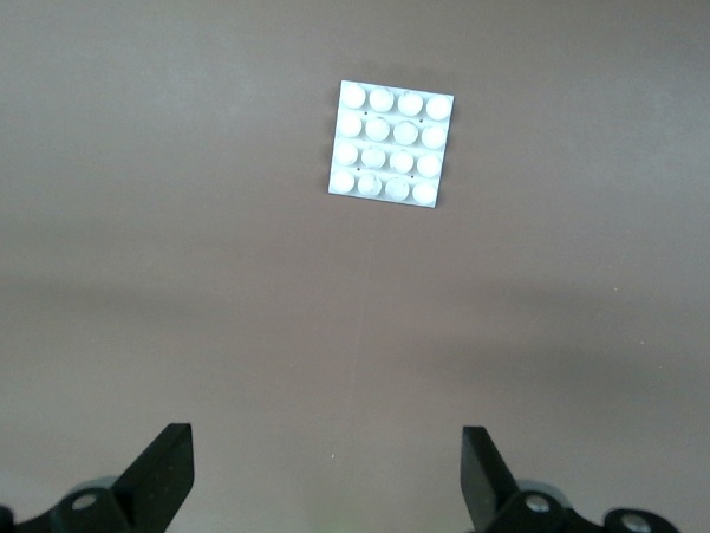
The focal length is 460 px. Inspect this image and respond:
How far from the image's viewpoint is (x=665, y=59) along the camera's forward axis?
491mm

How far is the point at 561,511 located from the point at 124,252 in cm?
59.8

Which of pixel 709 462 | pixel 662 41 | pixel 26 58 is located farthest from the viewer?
pixel 709 462

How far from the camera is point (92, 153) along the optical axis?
56.2 cm

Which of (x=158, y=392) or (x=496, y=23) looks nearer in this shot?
(x=496, y=23)

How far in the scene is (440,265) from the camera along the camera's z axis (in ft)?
1.83

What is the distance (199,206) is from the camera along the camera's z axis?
566 millimetres

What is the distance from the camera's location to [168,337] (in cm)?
60.7

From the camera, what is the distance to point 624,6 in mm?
483

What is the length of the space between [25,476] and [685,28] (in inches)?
40.49

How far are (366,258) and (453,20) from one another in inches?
11.19

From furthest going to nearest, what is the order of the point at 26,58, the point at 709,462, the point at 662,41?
the point at 709,462 > the point at 26,58 > the point at 662,41

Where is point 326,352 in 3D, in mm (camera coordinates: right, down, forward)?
(-37, 112, 594)

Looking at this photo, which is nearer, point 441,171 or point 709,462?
point 441,171

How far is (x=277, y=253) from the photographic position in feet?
1.87

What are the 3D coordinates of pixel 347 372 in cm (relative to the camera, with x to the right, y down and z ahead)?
(-0.9, 13.9, 59.8)

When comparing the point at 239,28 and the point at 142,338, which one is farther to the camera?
the point at 142,338

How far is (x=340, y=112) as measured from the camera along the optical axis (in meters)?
0.53

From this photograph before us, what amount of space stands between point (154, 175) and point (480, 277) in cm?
41.8

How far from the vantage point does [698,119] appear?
1.643 ft

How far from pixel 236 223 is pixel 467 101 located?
0.31 m

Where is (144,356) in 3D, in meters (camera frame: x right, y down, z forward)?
(-0.283, 0.121, 0.616)

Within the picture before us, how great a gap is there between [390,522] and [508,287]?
0.38 m
